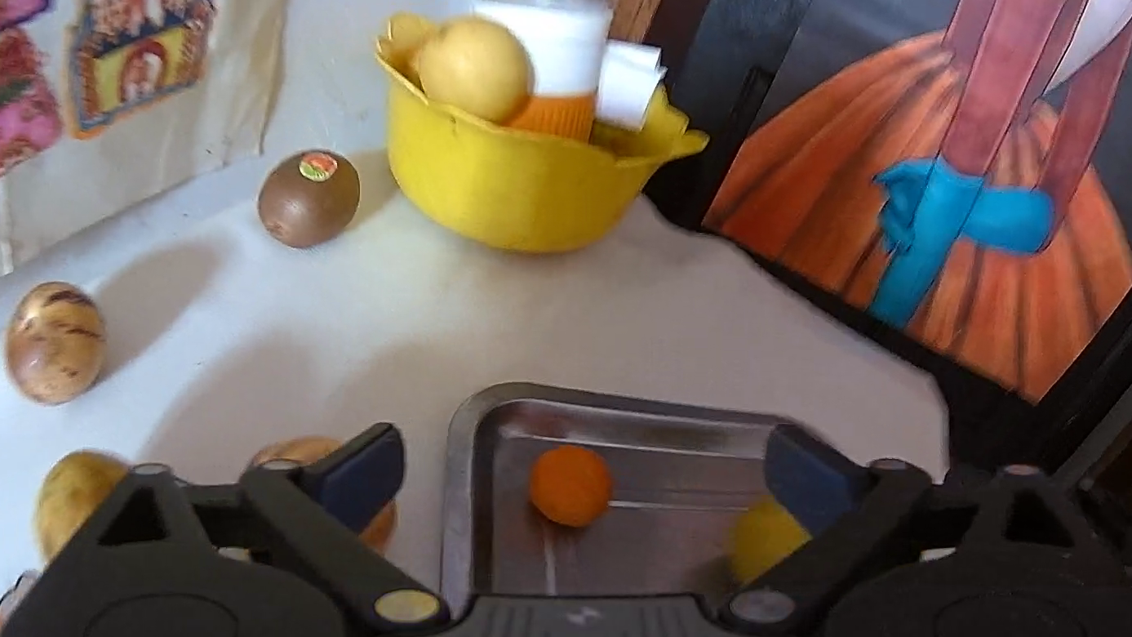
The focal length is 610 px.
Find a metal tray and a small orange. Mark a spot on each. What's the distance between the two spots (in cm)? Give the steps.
Metal tray: pixel (685, 467), depth ~ 28.0 cm
Small orange: pixel (571, 478), depth ~ 22.7 cm
Difference in the image plane ~ 5.5 cm
Depth difference = 28.0 - 22.7 = 5.3 cm
Total distance = sqrt(difference in the image plane**2 + depth difference**2) = sqrt(5.5**2 + 5.3**2) = 7.6 cm
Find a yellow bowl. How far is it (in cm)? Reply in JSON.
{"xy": [517, 191], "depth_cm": 32.5}
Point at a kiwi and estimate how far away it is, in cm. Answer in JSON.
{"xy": [308, 202], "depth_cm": 29.3}
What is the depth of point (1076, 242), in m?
0.584
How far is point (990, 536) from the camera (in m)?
0.063
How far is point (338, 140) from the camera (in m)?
0.388
